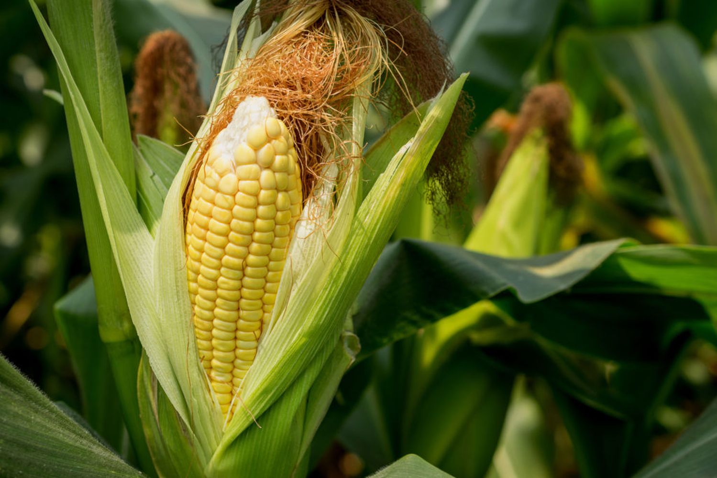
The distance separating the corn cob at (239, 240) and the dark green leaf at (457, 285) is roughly 0.177 metres.
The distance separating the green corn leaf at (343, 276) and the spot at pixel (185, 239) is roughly 0.084 metres.
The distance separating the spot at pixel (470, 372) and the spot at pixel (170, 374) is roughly 0.306 metres.
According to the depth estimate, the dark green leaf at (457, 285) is 0.608 metres from the camera.
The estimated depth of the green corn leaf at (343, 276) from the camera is 0.483 metres.
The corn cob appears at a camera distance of 0.478 metres.
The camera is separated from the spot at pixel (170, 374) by 0.494 metres.
